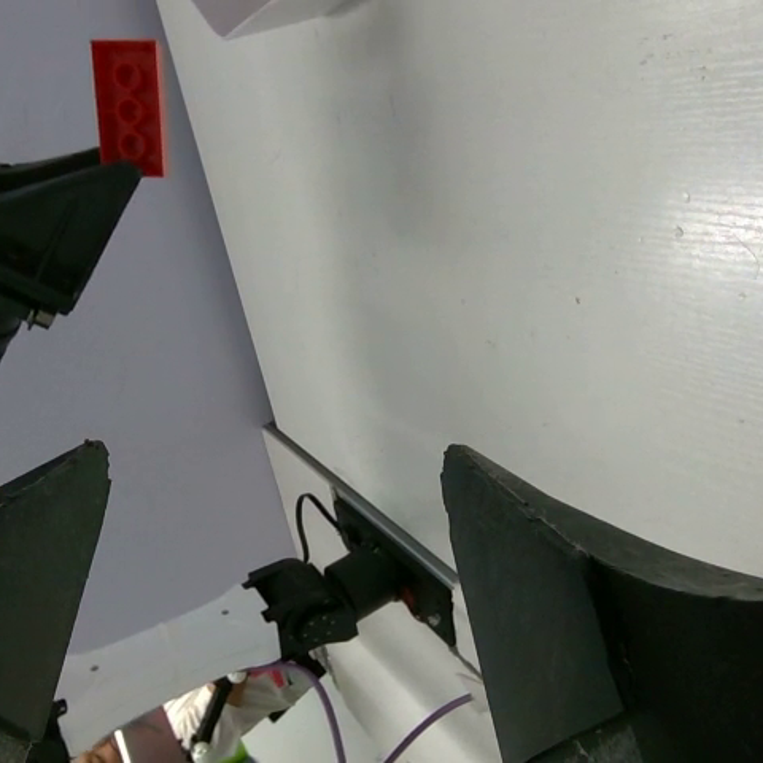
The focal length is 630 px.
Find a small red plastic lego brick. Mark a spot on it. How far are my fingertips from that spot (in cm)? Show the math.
Where the fingertips would meet: pixel (273, 455), depth ≈ 14.9 cm
Small red plastic lego brick: pixel (126, 64), depth ≈ 29.6 cm
Ahead = object depth - fingertip depth = 29.6 - 14.9 = 14.7 cm
Right of the fingertips ≈ -7.6 cm
Down from the fingertips ≈ -16.9 cm
Total distance = √(ahead² + right² + down²) = √(14.7² + (-7.6)² + (-16.9)²) = 23.7 cm
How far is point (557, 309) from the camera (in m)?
0.320
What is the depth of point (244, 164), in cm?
60.0
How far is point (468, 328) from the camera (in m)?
0.392
